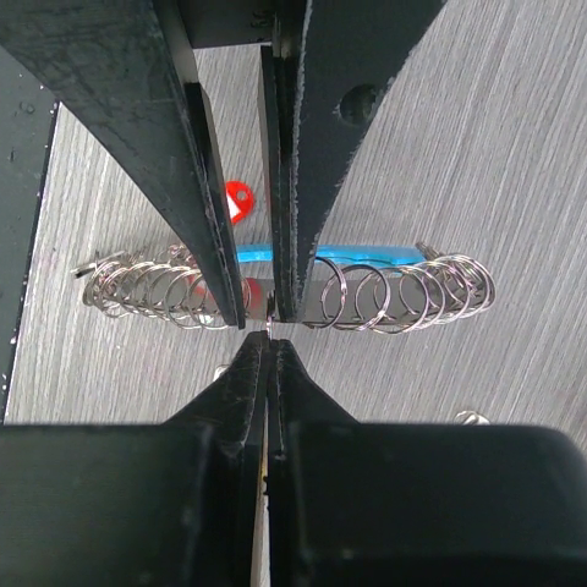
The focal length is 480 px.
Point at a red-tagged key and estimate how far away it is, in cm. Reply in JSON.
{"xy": [239, 192], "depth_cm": 27.8}
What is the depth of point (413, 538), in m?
0.030
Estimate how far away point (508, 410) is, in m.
0.340
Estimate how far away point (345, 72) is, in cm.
7.4
